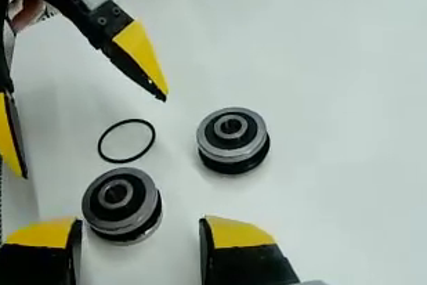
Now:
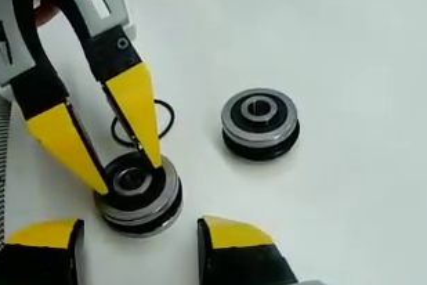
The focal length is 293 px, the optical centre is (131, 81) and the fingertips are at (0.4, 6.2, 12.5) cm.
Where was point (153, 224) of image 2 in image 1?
[136, 233]
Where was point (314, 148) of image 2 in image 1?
[291, 157]
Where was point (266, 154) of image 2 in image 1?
[238, 168]
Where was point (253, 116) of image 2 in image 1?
[225, 134]
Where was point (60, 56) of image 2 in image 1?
[49, 74]
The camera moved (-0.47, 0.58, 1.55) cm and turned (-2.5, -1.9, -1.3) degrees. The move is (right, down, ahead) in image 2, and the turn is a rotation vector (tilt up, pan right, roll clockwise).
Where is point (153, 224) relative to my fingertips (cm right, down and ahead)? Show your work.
In image 1: (136, 233)
Lens distortion: too large to triangulate
Depth: about 12.0 cm
Right of the camera: about 1.0 cm
Down from the camera: about 6.4 cm
Offset = (right, down, depth) - fingertips = (1.0, 6.4, 12.0) - (0.4, 6.2, 12.5) = (0.6, 0.2, -0.5) cm
If I closed now, would that point be between the fingertips? yes
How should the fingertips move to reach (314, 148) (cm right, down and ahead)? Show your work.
In image 1: (291, 157)
Lens distortion: too large to triangulate
Depth: about 13.2 cm
Right of the camera: about 9.8 cm
Down from the camera: about 3.6 cm
Offset = (right, down, depth) - fingertips = (9.8, 3.6, 13.2) - (0.4, 6.2, 12.5) = (9.4, -2.6, 0.7) cm
If I closed now, would that point be between the fingertips? no
